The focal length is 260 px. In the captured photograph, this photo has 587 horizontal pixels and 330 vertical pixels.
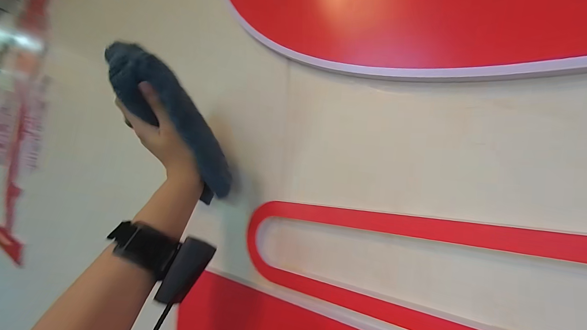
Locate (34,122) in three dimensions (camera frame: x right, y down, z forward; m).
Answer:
(-1.120, -0.183, 1.105)

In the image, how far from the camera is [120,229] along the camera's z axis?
25.7 centimetres

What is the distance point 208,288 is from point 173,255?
0.432 feet

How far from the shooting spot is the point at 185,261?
270 mm

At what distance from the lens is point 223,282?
0.36 metres

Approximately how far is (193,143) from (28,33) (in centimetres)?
207.2

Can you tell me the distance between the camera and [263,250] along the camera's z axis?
323 millimetres

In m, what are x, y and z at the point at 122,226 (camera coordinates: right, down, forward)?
(-0.172, 0.062, 0.257)

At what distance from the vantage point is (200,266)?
0.28m

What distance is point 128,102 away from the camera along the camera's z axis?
27.0 cm

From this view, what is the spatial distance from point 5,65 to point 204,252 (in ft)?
7.73

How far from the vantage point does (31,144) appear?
1.10 m

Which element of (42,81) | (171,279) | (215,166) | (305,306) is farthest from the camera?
(42,81)

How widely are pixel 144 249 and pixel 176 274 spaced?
0.04 meters

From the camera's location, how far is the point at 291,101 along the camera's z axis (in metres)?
0.34

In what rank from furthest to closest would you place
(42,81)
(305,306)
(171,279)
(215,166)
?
1. (42,81)
2. (305,306)
3. (215,166)
4. (171,279)

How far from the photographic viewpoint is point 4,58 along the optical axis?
161.7 centimetres

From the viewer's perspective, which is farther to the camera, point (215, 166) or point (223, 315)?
point (223, 315)

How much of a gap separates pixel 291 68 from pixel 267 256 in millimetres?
246

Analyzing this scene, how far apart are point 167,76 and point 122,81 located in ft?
0.14

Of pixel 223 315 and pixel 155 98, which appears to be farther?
pixel 223 315

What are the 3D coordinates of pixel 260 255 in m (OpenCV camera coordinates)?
(-0.041, 0.115, 0.323)

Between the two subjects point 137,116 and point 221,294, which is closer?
point 137,116
